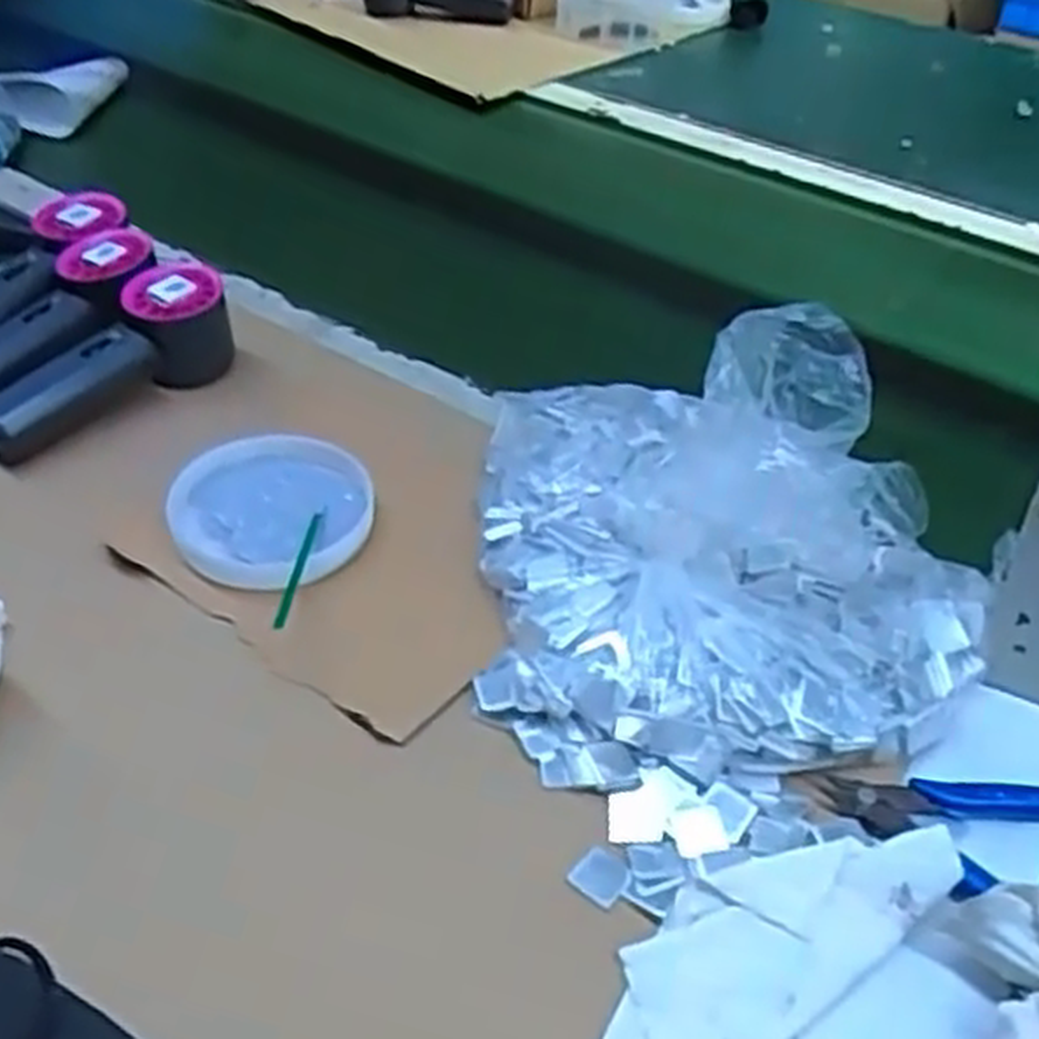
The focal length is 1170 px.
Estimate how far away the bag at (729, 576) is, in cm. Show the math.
Edges: (487, 582), (986, 582)
Physical size ≈ 23.2 cm
Size in the image = 986 - 487 = 499 px
Depth = focal length * physical size / size in the image = 1170 * 23.2 / 499 = 54.4 cm
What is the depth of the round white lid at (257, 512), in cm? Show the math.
Edges: (165, 508), (376, 508)
Physical size ≈ 10.8 cm
Size in the image = 376 - 165 = 211 px
Depth = focal length * physical size / size in the image = 1170 * 10.8 / 211 = 59.9 cm
